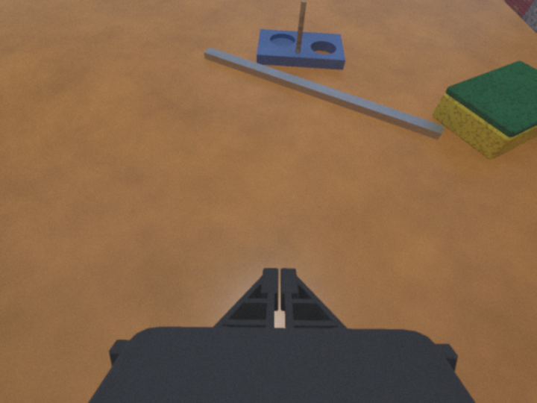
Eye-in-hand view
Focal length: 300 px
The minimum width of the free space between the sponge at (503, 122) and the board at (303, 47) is 10.1 centimeters.
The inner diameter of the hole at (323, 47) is 2.8 centimeters.
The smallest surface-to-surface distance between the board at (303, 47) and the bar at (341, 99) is 0.8 centimeters.
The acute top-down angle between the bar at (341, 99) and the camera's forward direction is 65 degrees.
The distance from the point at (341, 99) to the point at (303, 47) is 8.9 centimeters.
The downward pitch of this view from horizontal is 54 degrees.
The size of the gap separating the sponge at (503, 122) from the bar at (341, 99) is 0.9 centimeters.
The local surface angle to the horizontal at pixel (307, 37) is 0 degrees.
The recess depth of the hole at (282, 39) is 0.5 centimeters.
